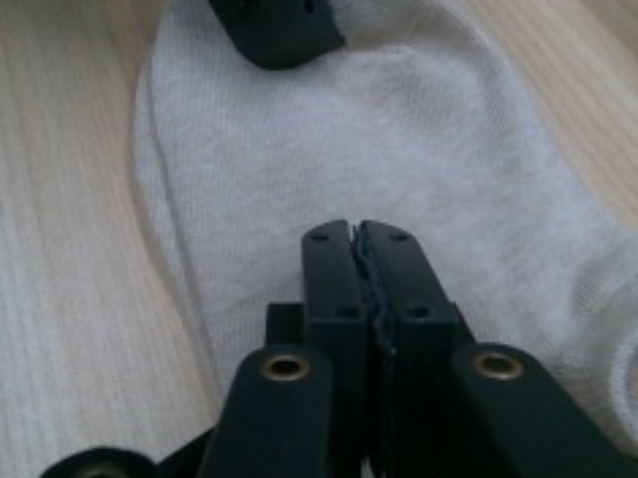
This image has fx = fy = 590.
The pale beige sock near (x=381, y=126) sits 12.0cm from the camera.
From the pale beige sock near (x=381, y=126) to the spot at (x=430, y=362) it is 6.2cm.
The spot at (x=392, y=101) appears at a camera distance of 12.3cm.
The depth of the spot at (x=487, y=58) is 12.8cm.
